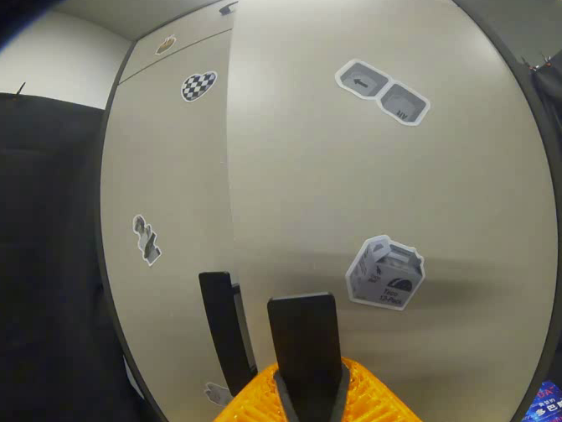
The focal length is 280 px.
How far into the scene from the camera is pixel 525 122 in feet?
0.406

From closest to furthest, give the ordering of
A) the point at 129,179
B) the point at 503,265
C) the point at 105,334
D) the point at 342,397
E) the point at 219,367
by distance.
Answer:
the point at 342,397 < the point at 503,265 < the point at 219,367 < the point at 129,179 < the point at 105,334

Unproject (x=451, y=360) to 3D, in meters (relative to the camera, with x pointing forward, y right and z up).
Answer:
(0.123, 0.111, -0.108)

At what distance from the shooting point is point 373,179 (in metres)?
0.143

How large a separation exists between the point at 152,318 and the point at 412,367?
11.04 inches

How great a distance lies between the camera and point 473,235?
128 millimetres

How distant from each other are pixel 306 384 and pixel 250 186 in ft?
0.412

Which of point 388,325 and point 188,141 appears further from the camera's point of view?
point 188,141

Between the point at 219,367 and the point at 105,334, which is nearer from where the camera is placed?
the point at 219,367

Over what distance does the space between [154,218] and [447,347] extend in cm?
29.9

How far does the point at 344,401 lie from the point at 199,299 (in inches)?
7.69

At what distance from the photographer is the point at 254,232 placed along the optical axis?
0.155m

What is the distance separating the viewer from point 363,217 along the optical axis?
0.468 feet

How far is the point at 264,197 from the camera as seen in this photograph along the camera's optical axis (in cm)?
15.5

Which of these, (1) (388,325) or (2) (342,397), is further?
(1) (388,325)

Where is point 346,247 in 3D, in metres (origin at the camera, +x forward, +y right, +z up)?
(0.143, 0.036, -0.023)

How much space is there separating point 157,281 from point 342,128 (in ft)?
0.823

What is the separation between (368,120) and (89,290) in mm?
1210

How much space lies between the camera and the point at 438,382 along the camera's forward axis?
12.4cm

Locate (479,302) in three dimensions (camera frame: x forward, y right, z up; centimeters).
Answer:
(12.3, 12.2, -6.1)

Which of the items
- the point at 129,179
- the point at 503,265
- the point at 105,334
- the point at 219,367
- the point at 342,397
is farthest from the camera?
the point at 105,334

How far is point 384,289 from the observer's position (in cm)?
13.7

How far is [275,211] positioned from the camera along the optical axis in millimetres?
153
